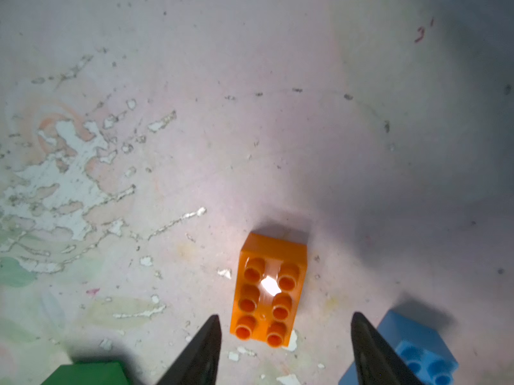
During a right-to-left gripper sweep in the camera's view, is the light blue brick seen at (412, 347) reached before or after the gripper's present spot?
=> before
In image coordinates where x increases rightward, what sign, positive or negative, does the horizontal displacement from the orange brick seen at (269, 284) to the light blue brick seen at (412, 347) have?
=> positive
